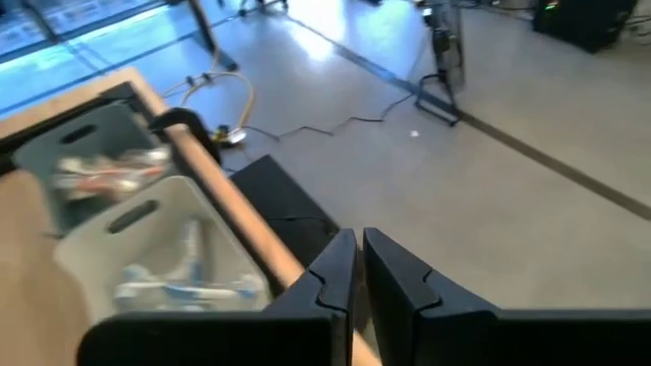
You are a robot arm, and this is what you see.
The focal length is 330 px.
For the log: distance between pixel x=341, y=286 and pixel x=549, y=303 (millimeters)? 1338 mm
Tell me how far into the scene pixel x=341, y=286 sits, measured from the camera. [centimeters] 6.6 cm
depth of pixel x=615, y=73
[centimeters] 184.9 cm
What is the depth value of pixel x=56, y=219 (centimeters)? 37.7 cm
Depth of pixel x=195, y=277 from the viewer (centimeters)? 34.6 cm
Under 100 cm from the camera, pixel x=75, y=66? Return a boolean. false
